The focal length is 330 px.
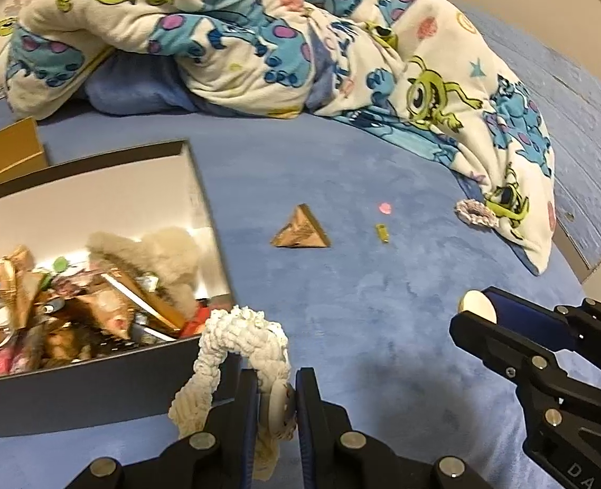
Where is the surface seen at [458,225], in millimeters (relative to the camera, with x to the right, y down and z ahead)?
(252, -37, 477)

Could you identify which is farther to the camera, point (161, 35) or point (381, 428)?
point (161, 35)

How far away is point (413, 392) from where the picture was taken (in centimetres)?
27.5

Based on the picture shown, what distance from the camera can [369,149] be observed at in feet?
1.909

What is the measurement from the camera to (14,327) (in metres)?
0.184

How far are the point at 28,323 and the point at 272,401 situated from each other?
0.237 metres

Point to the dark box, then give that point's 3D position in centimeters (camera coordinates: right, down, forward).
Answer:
(64, 395), at (-14.3, 8.6, 14.2)

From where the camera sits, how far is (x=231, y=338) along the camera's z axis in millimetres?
118

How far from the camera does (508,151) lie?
0.509 meters

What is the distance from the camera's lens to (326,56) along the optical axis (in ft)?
1.829

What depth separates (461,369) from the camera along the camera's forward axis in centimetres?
30.2

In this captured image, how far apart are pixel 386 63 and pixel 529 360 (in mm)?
711

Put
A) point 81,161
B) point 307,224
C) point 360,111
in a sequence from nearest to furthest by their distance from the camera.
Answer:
point 81,161 → point 307,224 → point 360,111

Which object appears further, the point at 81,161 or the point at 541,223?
the point at 541,223

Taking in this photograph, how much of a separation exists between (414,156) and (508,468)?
0.548m

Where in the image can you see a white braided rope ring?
[246,342]

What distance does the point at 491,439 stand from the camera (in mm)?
249

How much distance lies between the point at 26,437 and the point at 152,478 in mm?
250

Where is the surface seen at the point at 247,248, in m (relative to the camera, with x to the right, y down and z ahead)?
(-0.059, 0.004, 0.360)
